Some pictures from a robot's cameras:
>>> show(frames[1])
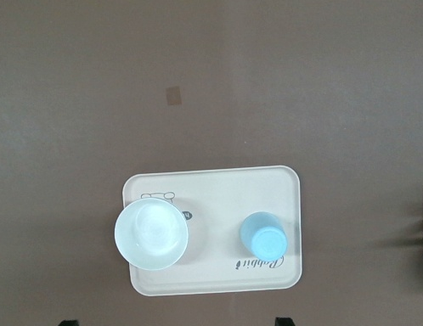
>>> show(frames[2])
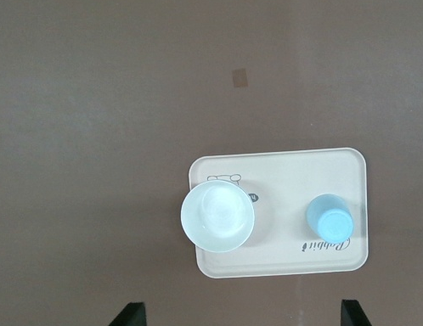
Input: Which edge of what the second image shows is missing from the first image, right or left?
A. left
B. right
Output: A. left
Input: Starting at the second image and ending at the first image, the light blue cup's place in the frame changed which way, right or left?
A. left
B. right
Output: A. left
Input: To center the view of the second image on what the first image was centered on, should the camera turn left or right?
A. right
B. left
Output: A. right
